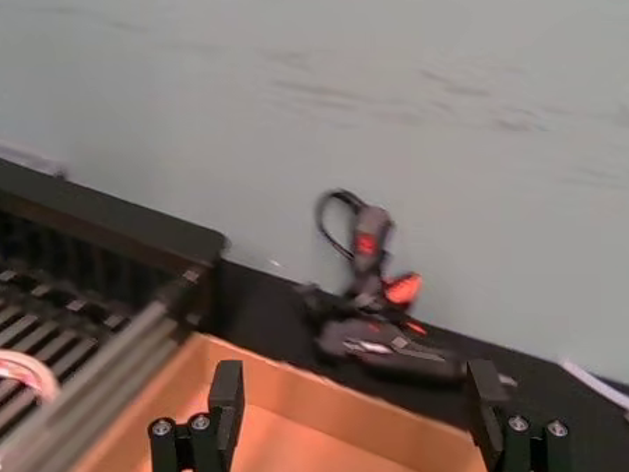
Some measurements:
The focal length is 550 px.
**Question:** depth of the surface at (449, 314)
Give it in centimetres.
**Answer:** The depth is 39.6 cm.

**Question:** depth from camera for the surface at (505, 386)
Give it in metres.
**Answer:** Close to 0.362 m.

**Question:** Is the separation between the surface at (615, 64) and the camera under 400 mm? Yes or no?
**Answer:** yes

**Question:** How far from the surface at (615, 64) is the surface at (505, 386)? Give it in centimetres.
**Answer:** ~21.0 cm

